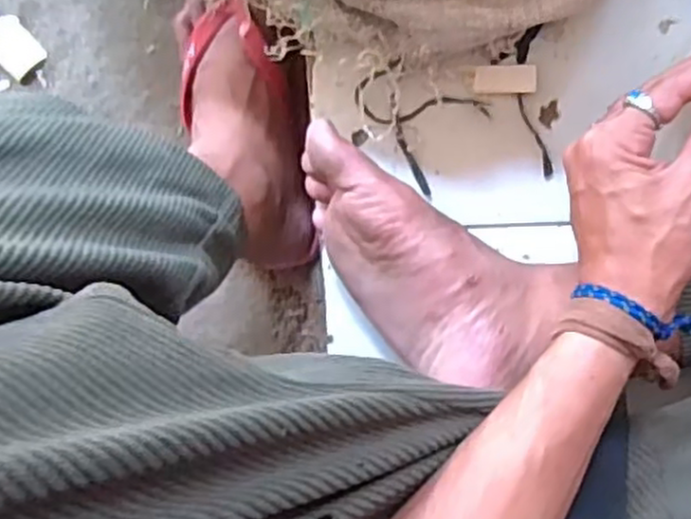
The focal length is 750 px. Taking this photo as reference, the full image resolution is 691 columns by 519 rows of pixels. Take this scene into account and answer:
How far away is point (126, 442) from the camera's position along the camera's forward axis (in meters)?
0.236

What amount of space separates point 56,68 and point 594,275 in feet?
1.605

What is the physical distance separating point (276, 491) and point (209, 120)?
0.330m

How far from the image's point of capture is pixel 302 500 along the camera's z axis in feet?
0.915

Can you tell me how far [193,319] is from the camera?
68.9 cm

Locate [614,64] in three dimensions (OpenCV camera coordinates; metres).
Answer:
(0.176, -0.127, 0.455)

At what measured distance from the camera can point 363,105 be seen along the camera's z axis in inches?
18.99

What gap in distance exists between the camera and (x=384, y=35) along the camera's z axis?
1.490 feet

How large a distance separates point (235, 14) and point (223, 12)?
0.033 ft

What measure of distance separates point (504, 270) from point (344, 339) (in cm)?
12.7

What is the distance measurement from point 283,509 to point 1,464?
93mm

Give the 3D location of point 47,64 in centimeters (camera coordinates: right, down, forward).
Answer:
(-22.8, -16.1, 66.4)

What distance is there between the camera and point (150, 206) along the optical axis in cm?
40.7

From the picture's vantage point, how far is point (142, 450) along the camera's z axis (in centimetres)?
23.8

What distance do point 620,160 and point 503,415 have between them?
12.9cm

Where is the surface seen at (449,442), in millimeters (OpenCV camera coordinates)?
(49, 80, 341)

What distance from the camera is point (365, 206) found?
442 millimetres

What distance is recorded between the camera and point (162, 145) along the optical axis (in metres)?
0.462
